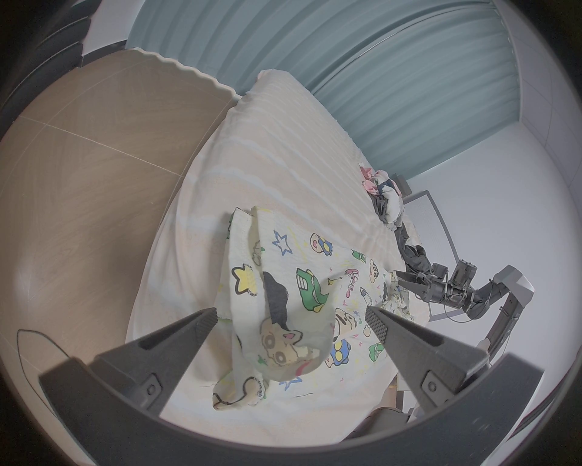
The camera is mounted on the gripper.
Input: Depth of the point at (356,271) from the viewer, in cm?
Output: Around 23.0 cm.
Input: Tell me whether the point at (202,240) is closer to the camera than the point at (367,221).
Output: Yep.
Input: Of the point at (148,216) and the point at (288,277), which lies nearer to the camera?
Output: The point at (288,277).
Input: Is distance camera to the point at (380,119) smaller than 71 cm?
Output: Nope.
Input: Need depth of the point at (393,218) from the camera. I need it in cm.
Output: Around 62.3 cm.
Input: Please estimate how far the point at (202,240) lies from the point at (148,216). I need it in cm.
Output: Around 47.9 cm.
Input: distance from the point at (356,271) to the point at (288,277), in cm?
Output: Around 15.1 cm.
